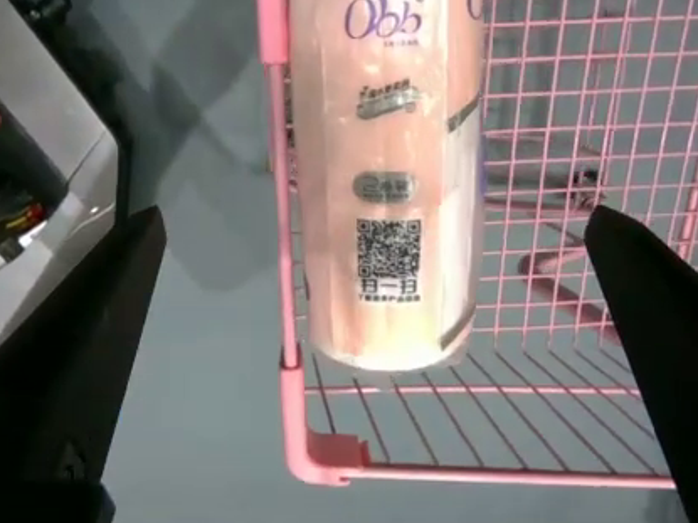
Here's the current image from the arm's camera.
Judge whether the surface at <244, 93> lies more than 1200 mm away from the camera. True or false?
False.
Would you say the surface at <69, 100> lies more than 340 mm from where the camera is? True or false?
True.
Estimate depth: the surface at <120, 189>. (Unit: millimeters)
729 mm.
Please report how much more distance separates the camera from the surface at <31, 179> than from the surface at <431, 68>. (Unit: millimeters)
490 mm.
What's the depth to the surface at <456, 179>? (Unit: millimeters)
231 mm.
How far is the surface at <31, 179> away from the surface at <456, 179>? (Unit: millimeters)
661 mm.
